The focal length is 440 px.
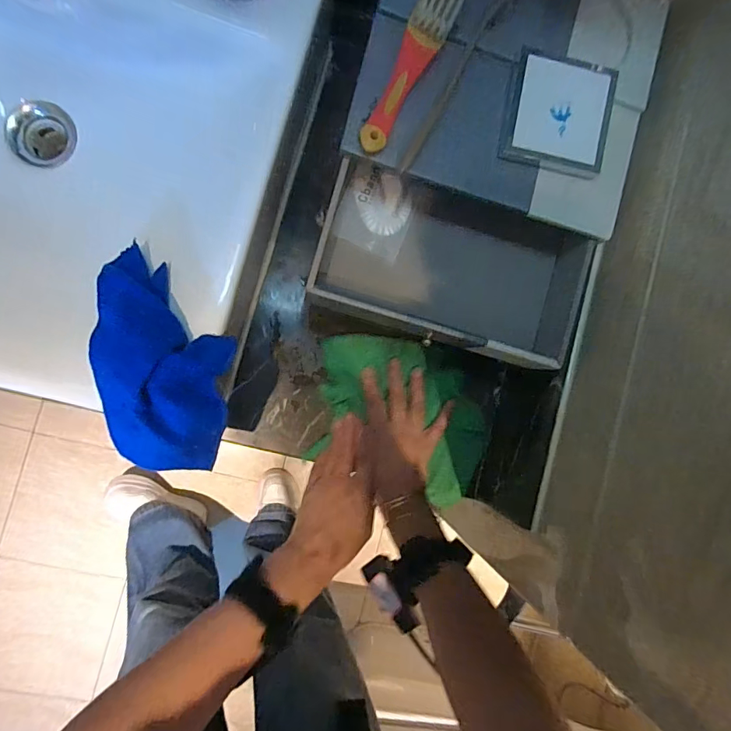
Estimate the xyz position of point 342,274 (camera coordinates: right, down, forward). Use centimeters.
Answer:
(-2.2, -8.5, 41.6)

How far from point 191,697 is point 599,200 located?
1.601ft

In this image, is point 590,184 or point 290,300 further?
point 290,300

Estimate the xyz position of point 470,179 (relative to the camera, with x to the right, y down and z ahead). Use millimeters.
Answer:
(89, -158, 379)

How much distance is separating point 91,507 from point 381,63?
3.778 ft

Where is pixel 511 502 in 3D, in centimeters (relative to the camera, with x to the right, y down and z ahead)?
(14.6, 13.8, 45.2)

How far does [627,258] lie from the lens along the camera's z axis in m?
0.396

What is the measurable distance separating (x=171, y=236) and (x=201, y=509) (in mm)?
908

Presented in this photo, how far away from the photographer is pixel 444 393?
494 millimetres

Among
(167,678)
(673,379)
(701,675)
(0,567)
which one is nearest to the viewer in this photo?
(701,675)

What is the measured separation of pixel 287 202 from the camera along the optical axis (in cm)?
48.0

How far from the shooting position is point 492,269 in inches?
17.39

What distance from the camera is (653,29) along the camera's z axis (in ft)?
1.310

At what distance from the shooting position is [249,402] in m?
0.469

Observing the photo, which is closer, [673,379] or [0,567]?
[673,379]

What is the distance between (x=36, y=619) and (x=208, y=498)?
1.610 feet

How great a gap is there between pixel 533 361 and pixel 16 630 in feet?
4.424

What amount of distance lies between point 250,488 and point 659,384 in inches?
39.51

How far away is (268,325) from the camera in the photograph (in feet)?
1.568

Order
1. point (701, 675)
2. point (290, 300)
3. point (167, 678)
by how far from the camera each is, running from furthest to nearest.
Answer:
1. point (290, 300)
2. point (167, 678)
3. point (701, 675)

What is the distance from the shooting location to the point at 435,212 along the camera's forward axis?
427 mm

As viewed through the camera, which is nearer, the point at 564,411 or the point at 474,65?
the point at 474,65

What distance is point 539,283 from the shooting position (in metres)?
0.447
